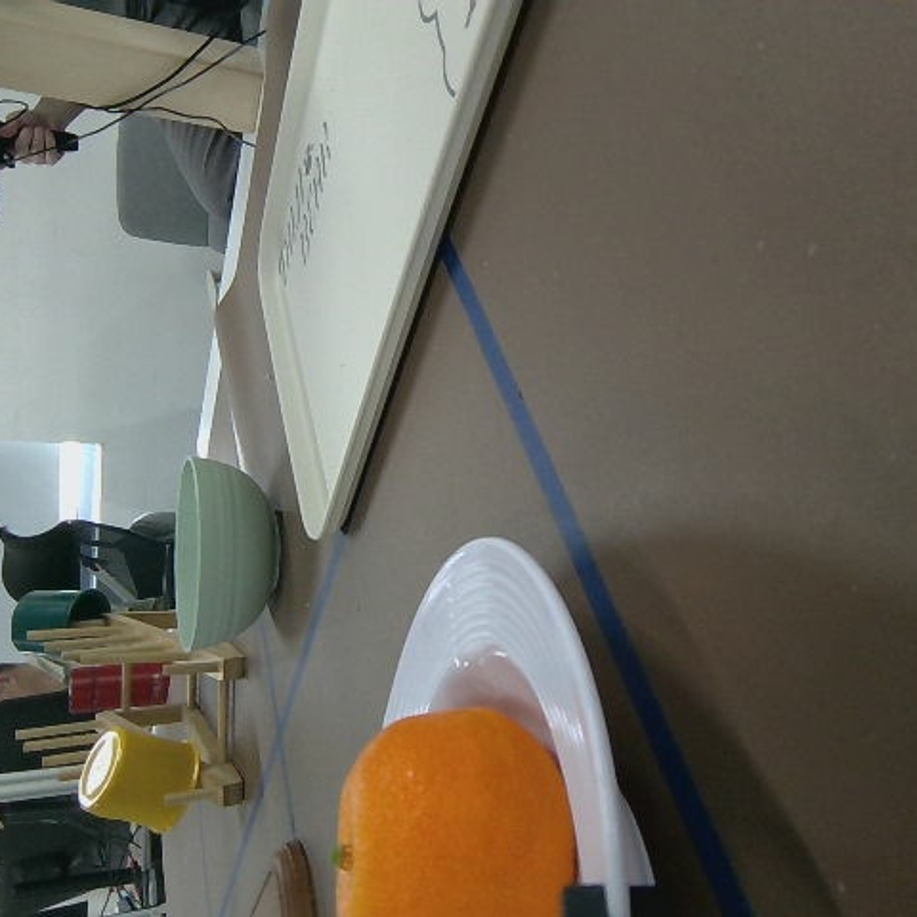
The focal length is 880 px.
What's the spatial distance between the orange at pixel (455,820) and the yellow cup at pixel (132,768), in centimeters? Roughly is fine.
approximately 62cm
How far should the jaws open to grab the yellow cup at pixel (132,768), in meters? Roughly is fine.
approximately 0.08m
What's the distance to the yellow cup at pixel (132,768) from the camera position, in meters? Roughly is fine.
approximately 0.71m
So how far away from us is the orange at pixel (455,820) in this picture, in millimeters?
approximately 192mm
